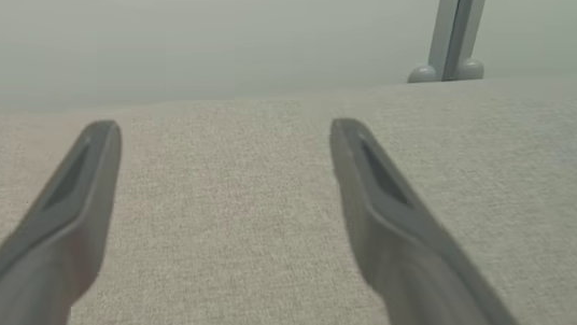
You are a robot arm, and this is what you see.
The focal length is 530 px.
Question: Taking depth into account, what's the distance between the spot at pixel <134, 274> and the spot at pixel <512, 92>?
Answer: 33.4 cm.

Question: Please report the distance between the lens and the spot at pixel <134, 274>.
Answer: 26.0 cm.

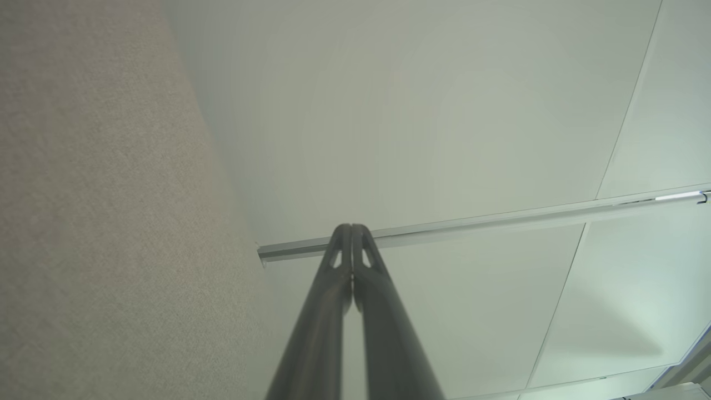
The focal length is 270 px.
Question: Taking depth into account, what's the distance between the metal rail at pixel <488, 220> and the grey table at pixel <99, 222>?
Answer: 84.9 cm.

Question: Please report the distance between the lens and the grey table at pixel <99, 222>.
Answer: 17.7 cm.

